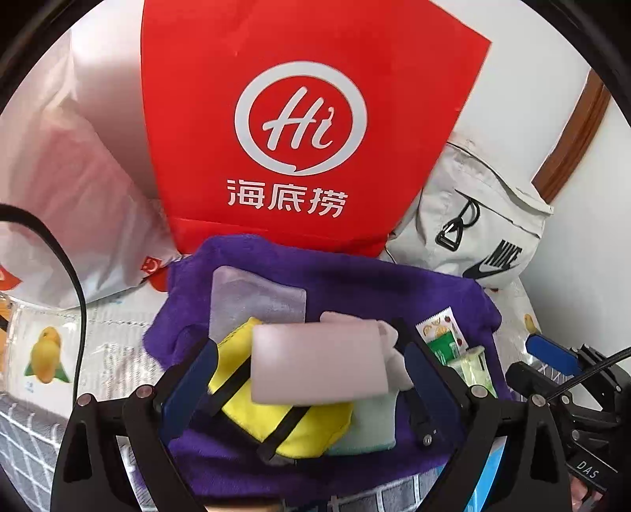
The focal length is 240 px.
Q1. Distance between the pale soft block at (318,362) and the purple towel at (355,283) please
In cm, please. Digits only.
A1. 13.1

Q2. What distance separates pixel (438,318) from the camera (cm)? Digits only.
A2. 26.3

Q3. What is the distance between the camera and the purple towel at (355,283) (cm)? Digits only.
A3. 25.1

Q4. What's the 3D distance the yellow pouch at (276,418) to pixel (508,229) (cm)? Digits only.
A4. 33.8

